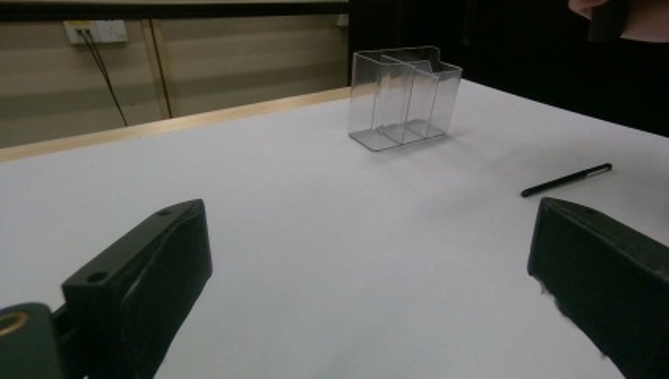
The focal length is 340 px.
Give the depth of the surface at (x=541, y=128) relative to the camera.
491 millimetres
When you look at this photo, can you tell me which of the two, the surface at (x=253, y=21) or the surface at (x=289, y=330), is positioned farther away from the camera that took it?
the surface at (x=253, y=21)
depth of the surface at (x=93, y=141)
429 millimetres
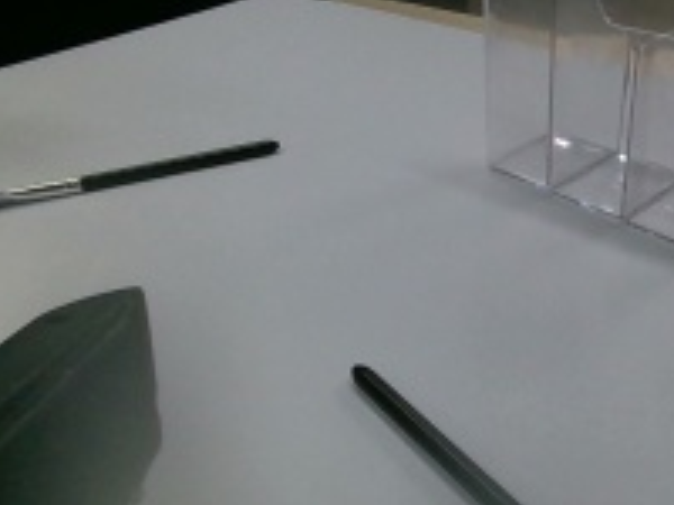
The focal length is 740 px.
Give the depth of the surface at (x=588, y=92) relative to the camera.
292 millimetres
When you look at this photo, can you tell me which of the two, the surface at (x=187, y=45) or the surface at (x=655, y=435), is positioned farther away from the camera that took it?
the surface at (x=187, y=45)
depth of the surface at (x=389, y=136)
412 millimetres
